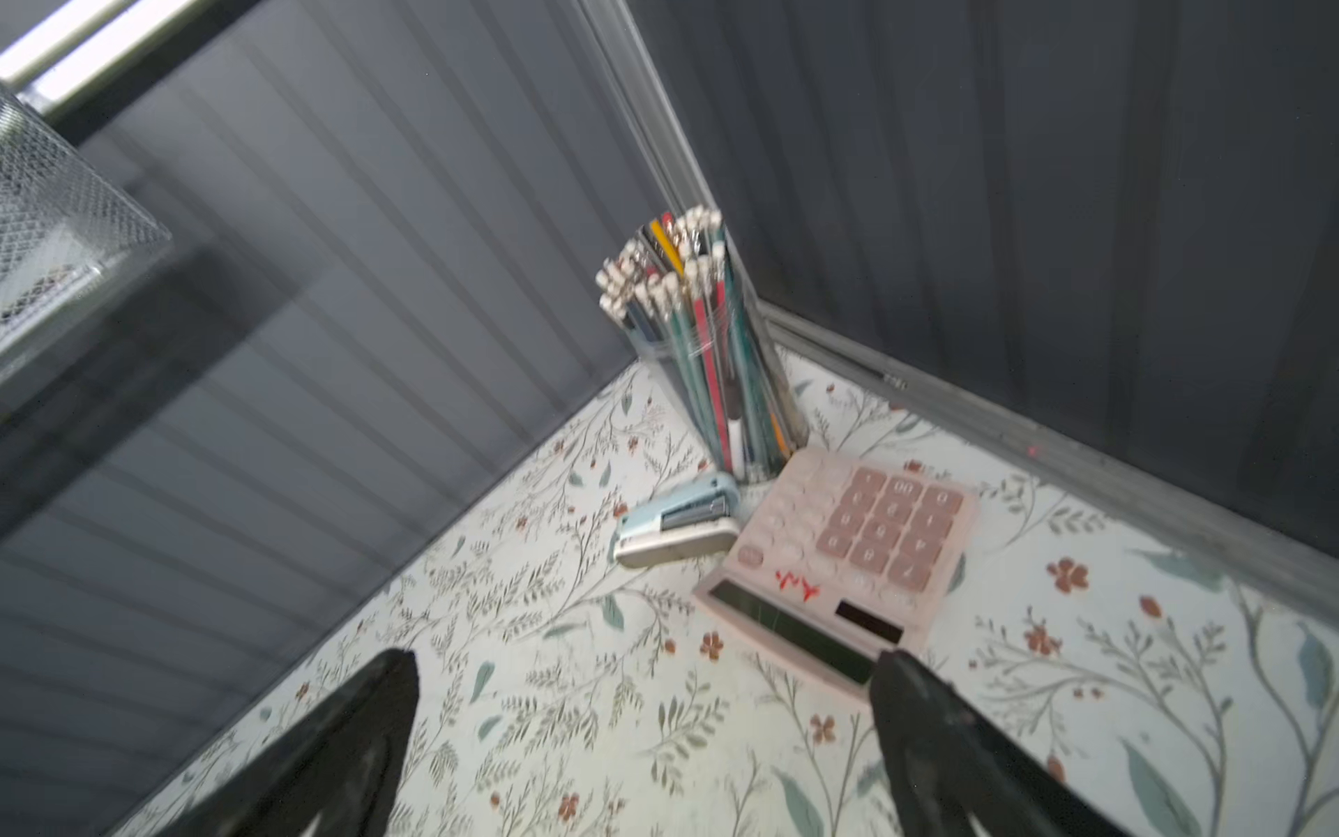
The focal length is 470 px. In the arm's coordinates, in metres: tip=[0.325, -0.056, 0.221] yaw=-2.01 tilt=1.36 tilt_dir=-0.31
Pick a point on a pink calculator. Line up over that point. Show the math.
Pink calculator: at (834, 573)
Spot straight below the gripper: below the picture
Offset right in the picture ≈ 0.023 m
Offset up in the picture ≈ 0.109 m
Picture right, in the arm's axes = (cos(yaw), sin(yaw)) = (cos(-2.01), sin(-2.01)) = (-0.425, -0.905)
Picture up, in the arm's axes = (-sin(yaw), cos(yaw)) = (0.905, -0.425)
Move = offset right · picture right + offset up · picture up = 0.023 · (-0.425, -0.905) + 0.109 · (0.905, -0.425) = (0.089, -0.067) m
Target = tip + move = (0.325, -0.056) + (0.089, -0.067) = (0.414, -0.123) m
Distance to move = √(0.089² + (-0.067)²) = 0.111 m
Lined up to begin with (within 0.02 m)? 0.111 ≥ 0.02, so no
